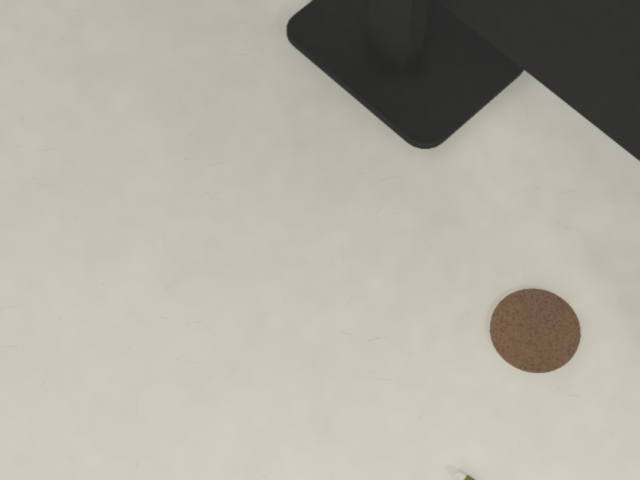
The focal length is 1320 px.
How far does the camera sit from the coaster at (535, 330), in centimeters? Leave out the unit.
125
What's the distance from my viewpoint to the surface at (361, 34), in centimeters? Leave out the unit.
140
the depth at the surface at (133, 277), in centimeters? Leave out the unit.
128
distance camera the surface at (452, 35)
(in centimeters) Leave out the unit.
140
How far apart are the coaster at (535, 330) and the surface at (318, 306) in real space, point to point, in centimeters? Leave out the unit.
21
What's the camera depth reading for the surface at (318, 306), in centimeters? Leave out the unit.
127
